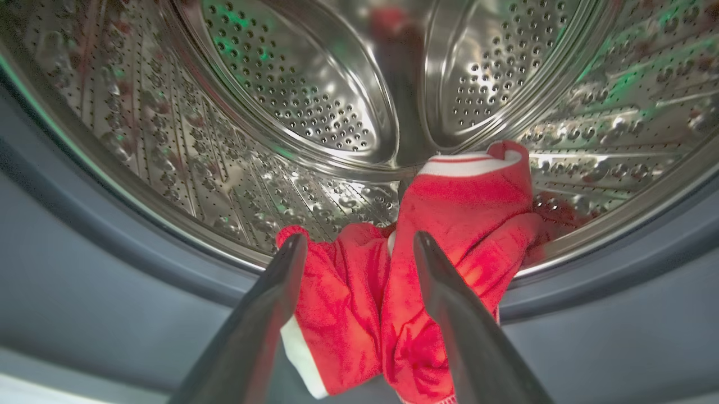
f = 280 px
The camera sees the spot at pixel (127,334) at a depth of 13 centimeters.
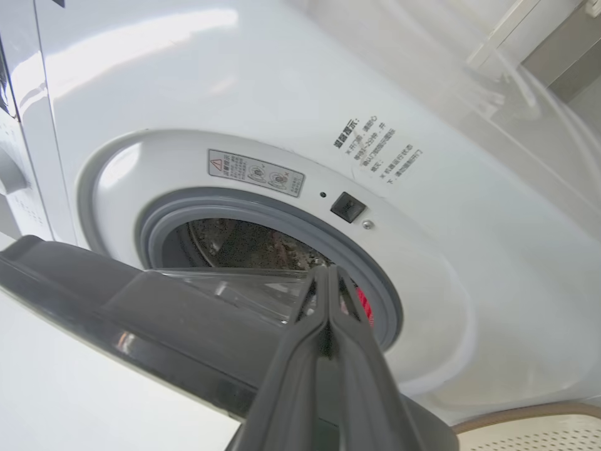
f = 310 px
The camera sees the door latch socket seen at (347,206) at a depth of 25 centimeters.
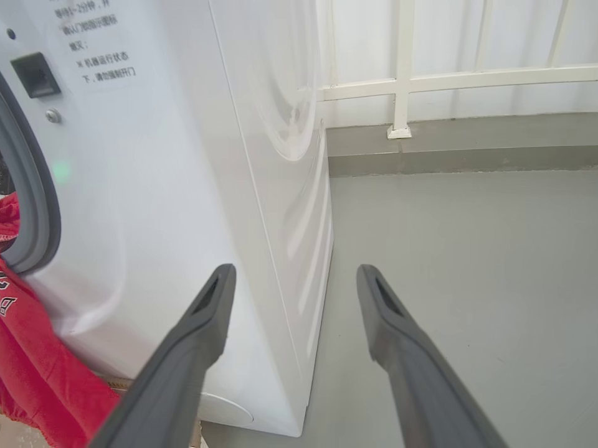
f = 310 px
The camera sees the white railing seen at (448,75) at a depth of 100 centimeters.
